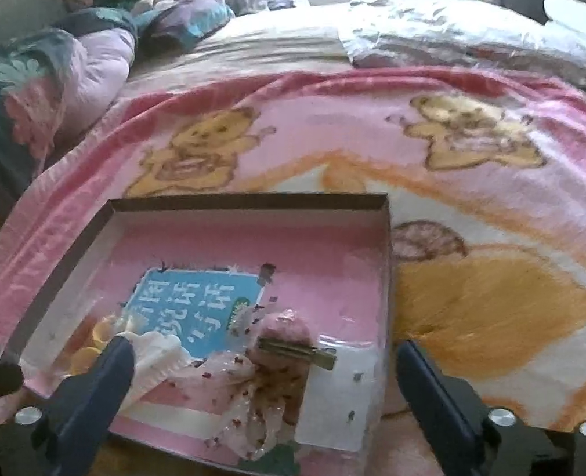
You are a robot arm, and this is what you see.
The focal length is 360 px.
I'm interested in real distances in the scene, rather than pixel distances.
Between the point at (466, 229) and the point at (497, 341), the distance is 11.4 centimeters.
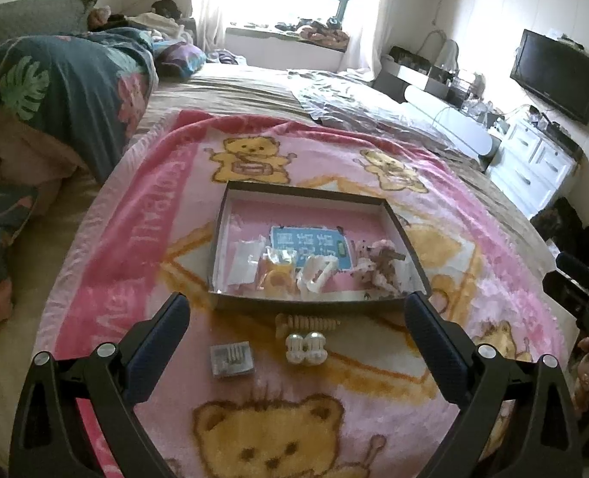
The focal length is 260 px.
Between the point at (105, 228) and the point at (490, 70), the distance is 271.0 centimeters.
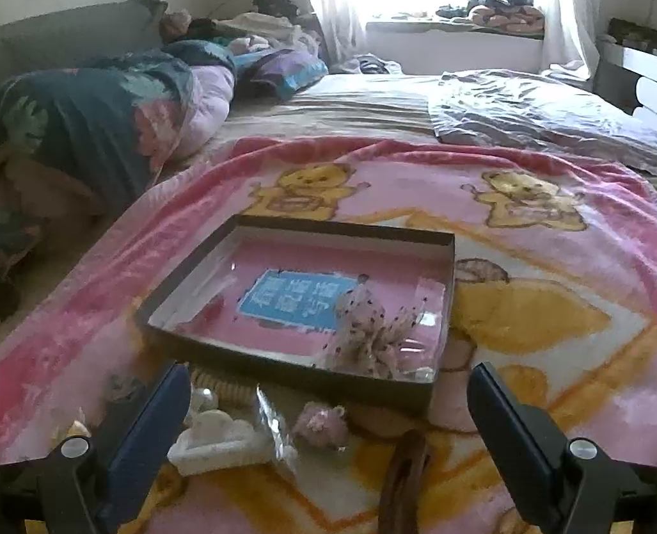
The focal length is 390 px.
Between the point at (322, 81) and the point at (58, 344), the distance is 150.2 centimeters.
